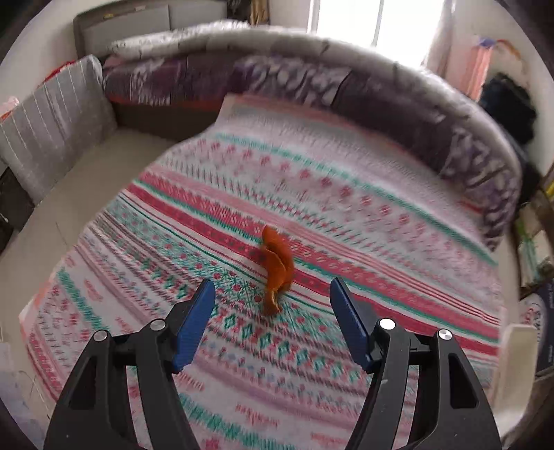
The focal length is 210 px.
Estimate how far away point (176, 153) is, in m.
0.29
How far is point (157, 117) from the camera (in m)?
0.67
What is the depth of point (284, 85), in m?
0.39
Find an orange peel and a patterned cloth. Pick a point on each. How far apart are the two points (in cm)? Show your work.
Orange peel: at (277, 268), depth: about 19.3 cm
Patterned cloth: at (346, 208), depth: about 24.5 cm
Difference in the image plane: about 10.4 cm
Depth difference = 24.5 - 19.3 = 5.2 cm
Straight-line distance = sqrt(difference in the image plane^2 + depth difference^2) = sqrt(10.4^2 + 5.2^2) = 11.6 cm
